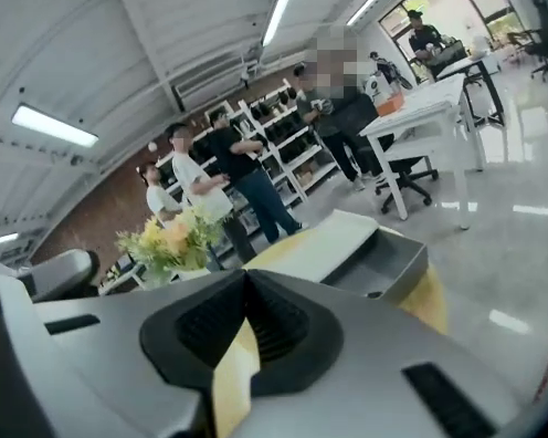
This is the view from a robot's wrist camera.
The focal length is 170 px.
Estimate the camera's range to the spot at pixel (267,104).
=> 245.5 centimetres
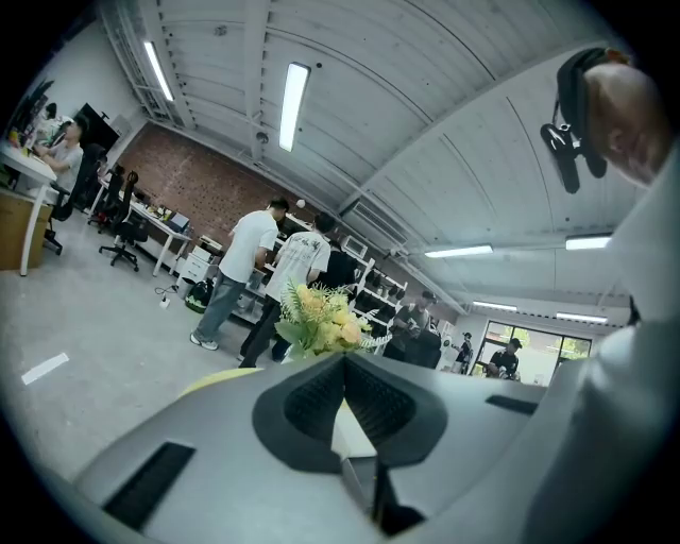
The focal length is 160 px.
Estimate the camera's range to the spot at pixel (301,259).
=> 133.0 centimetres
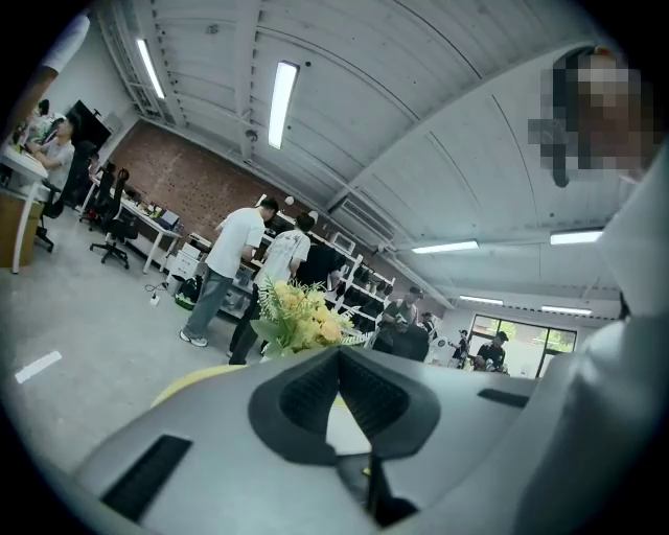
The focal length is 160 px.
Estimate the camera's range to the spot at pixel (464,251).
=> 254.2 centimetres
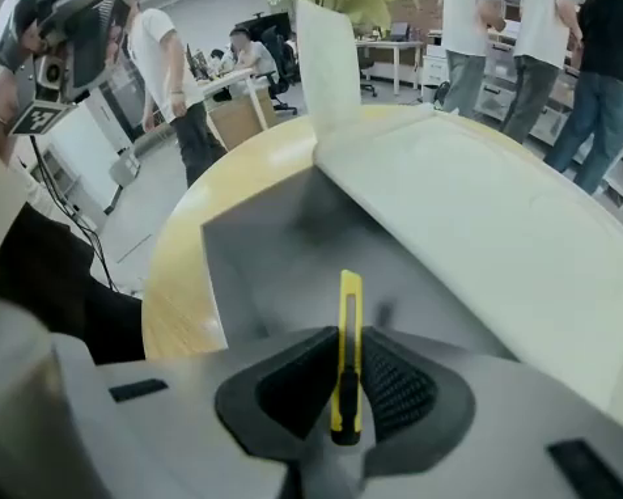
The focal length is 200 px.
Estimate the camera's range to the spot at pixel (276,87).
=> 210.9 centimetres
